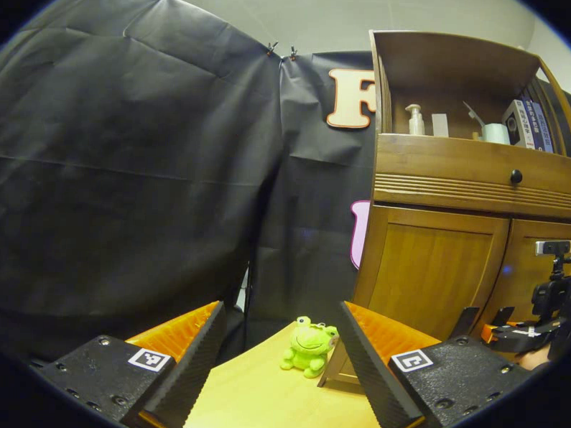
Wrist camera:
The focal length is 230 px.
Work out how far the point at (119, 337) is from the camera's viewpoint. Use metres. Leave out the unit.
0.415

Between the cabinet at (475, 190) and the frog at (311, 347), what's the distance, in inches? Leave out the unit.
22.9

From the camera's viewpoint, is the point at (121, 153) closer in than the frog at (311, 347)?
Yep

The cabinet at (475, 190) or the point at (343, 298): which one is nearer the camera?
cabinet at (475, 190)

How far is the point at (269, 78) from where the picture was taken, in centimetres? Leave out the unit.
79.1

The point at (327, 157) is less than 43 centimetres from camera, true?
Nope

